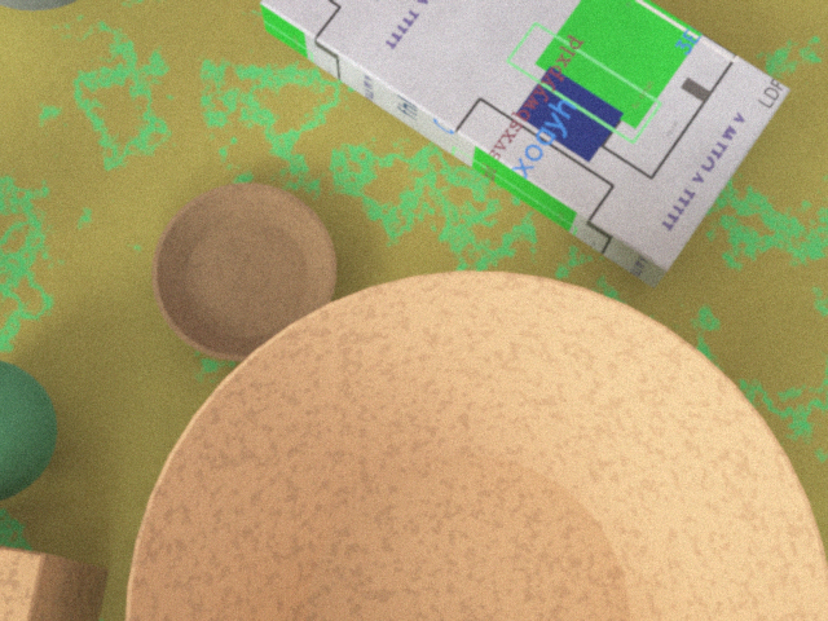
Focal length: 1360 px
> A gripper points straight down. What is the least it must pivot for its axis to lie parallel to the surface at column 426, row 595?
~90°
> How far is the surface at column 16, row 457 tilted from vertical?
~38°
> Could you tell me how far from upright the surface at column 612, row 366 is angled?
~34°
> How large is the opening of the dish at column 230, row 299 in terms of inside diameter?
~0.056m
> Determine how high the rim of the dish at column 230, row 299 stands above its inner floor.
~0.009m
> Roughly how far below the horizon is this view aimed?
~76°
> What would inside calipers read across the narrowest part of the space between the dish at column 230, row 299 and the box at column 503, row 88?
~0.045m
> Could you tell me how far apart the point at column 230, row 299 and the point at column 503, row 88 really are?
~0.112m
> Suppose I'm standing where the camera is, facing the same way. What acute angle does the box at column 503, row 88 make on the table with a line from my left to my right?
~35°
